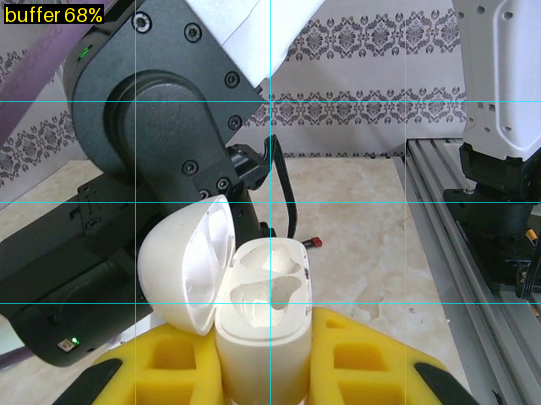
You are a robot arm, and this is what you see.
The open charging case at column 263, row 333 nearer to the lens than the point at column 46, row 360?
Yes.

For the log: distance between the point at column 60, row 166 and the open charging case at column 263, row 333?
~81.6 cm.

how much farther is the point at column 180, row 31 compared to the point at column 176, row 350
~4.5 cm.

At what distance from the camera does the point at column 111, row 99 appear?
~11.2 cm.

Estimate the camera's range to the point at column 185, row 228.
~7.1 cm.

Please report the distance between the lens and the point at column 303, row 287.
~7.6 cm.

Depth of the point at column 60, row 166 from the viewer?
~73.1 cm.

